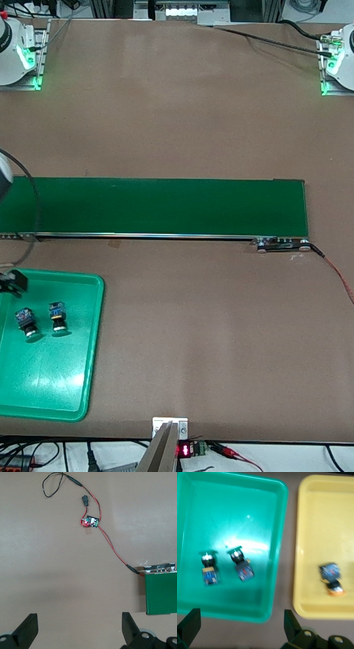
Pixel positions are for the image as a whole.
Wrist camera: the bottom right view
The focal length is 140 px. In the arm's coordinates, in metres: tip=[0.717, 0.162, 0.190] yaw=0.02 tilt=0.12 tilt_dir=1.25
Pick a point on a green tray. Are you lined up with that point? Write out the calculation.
Green tray: pixel (226, 505)
Going straight down, the gripper lands at: (245, 584)
Offset right in the image ≈ -0.044 m
Offset up in the image ≈ 0.194 m
Image right, in the arm's axes = (cos(yaw), sin(yaw)) = (cos(0.02), sin(0.02)) = (1.000, 0.020)
Image up, in the arm's axes = (-sin(yaw), cos(yaw)) = (-0.020, 1.000)
Move = offset right × image right + offset up × image up = -0.044 × (1.000, 0.020) + 0.194 × (-0.020, 1.000) = (-0.048, 0.193) m
Goal = tip + move = (0.717, 0.162) + (-0.048, 0.193) = (0.669, 0.355) m
Length of the move = √((-0.048)² + 0.193²) = 0.199 m
Lined up (within 0.02 m)? 0.199 ≥ 0.02, so no
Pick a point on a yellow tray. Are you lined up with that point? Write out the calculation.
Yellow tray: pixel (333, 519)
Going straight down, the gripper lands at: (245, 584)
Offset right in the image ≈ 0.223 m
Offset up in the image ≈ 0.161 m
Image right, in the arm's axes = (cos(yaw), sin(yaw)) = (cos(0.02), sin(0.02)) = (1.000, 0.020)
Image up, in the arm's axes = (-sin(yaw), cos(yaw)) = (-0.020, 1.000)
Move = offset right × image right + offset up × image up = 0.223 × (1.000, 0.020) + 0.161 × (-0.020, 1.000) = (0.220, 0.165) m
Goal = tip + move = (0.717, 0.162) + (0.220, 0.165) = (0.937, 0.327) m
Length of the move = √(0.220² + 0.165²) = 0.275 m
Lined up (within 0.02 m)? 0.275 ≥ 0.02, so no
